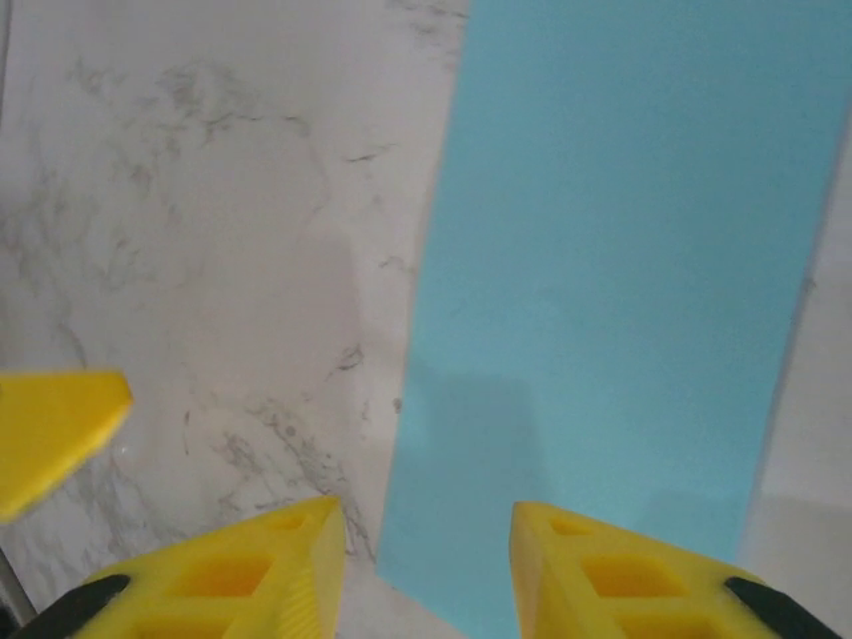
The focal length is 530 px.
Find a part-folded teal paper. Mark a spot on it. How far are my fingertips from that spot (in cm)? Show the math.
Where the fingertips would meet: at (429, 526), depth: about 9.3 cm
Part-folded teal paper: at (640, 153), depth: about 12.8 cm
Forward = object depth - fingertip depth = 12.8 - 9.3 = 3.5 cm
Right of the fingertips: about 5.2 cm
Down from the fingertips: about -7.8 cm
Distance = sqrt(forward^2 + right^2 + down^2) = sqrt(3.5^2 + 5.2^2 + (-7.8)^2) = 10.0 cm
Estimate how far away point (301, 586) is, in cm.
6.7
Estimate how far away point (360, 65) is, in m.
0.19
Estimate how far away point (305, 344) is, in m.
0.20
